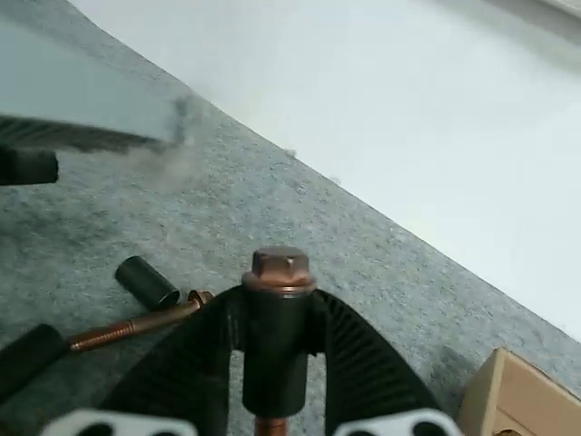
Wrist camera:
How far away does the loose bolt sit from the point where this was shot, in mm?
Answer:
209 mm
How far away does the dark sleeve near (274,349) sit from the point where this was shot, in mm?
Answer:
112 mm
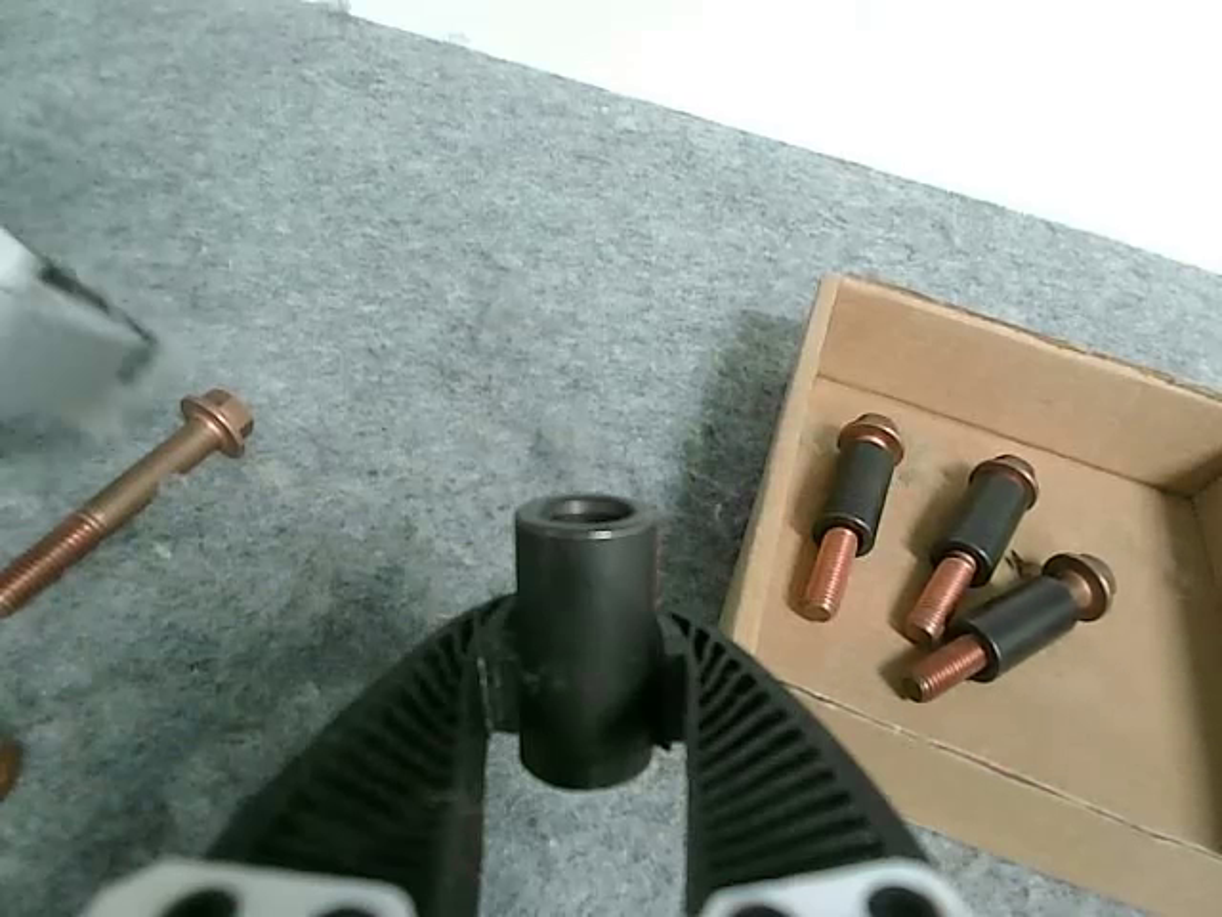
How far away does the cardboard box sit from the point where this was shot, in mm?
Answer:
279 mm
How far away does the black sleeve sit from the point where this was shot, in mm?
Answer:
107 mm
